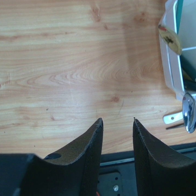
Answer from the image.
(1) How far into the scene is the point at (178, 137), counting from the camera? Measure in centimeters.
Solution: Close to 37.7 centimeters.
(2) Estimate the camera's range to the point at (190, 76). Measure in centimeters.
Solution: Approximately 25.4 centimeters.
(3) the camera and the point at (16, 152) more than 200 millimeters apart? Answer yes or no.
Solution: yes
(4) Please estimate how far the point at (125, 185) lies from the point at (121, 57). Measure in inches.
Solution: Roughly 11.0 inches.
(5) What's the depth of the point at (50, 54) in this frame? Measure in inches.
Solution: Maybe 13.9 inches.
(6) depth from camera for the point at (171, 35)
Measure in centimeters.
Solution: 20.1 centimeters from the camera.
